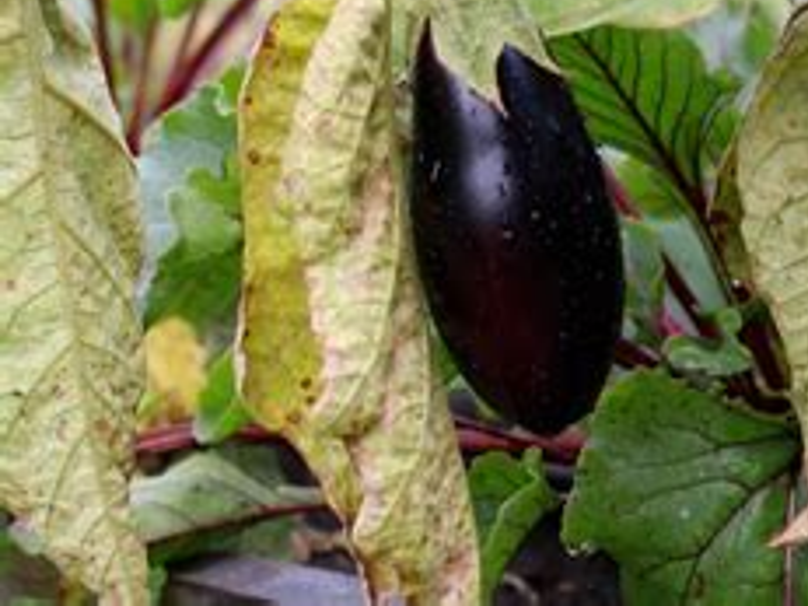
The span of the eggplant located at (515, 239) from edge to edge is 7 centimeters.
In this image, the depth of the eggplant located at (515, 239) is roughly 141 centimeters.
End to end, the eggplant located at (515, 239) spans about 14 centimeters.
